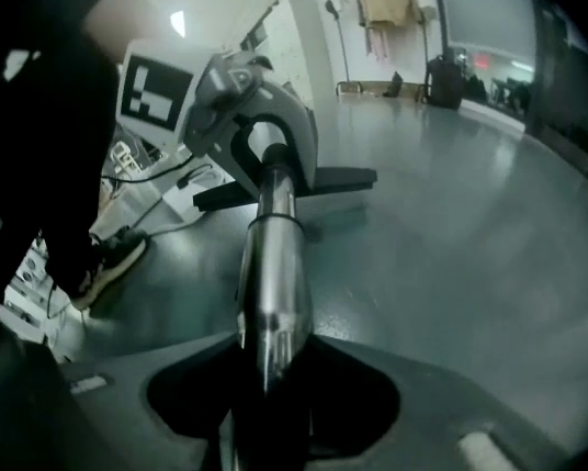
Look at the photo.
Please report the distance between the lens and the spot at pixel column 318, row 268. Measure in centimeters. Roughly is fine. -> Roughly 20 cm from the viewpoint.
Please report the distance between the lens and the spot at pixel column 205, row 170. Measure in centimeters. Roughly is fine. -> Roughly 51 cm from the viewpoint.
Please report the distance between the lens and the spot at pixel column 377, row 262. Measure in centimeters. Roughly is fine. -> Roughly 19 cm from the viewpoint.
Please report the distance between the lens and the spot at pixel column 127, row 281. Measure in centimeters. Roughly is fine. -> Roughly 26 cm from the viewpoint.
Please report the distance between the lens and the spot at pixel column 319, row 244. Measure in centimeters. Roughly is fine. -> Roughly 23 cm from the viewpoint.
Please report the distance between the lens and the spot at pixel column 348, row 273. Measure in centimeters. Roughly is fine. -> Roughly 19 cm from the viewpoint.
